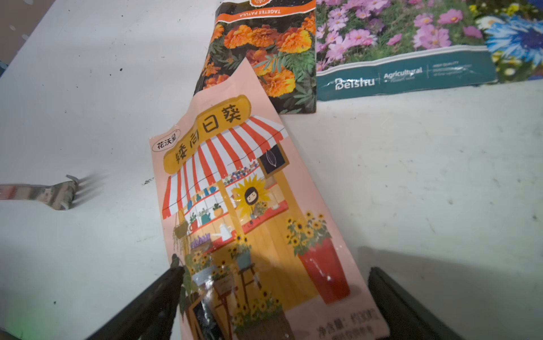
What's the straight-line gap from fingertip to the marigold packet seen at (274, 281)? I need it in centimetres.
0.4cm
